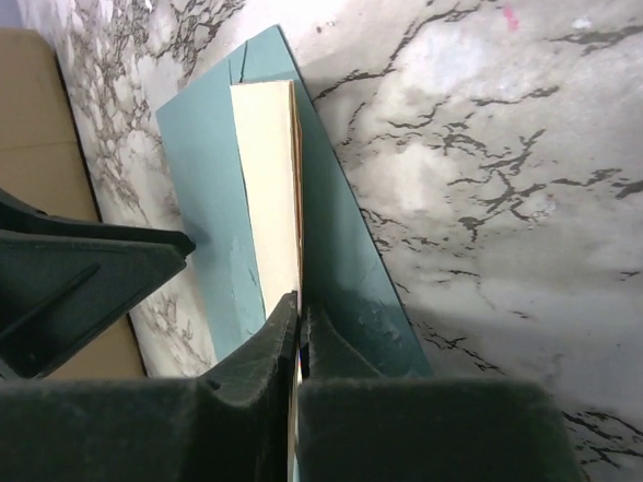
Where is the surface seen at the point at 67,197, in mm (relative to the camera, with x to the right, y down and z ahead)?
(-254, -44, 426)

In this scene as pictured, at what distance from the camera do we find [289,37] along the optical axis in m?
0.13

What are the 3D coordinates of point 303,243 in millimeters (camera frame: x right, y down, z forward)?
(-6, 1, 144)

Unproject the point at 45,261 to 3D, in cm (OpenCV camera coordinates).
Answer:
(-11.7, 0.9, 18.0)

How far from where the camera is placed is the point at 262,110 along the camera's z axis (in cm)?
14.3

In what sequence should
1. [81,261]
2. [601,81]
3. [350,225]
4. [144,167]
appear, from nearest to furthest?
[601,81]
[350,225]
[81,261]
[144,167]

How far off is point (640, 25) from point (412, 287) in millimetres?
70

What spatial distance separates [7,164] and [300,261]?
0.38 metres

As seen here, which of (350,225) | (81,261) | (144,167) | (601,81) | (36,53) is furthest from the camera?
(36,53)

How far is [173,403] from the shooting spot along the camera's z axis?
3.4 cm

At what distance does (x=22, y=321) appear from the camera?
0.17 metres

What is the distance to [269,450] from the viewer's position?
60mm

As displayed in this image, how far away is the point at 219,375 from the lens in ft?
0.26

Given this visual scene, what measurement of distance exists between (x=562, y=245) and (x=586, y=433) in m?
0.04

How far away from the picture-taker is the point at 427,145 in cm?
9.8

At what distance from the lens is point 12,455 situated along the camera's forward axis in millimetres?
30

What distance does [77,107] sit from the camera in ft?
1.34

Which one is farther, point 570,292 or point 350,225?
point 350,225

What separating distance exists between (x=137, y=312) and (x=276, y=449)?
403 mm

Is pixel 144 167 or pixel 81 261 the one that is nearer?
pixel 81 261

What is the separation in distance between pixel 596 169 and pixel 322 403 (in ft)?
0.21

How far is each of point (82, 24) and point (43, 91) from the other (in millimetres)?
132

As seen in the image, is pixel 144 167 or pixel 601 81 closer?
pixel 601 81
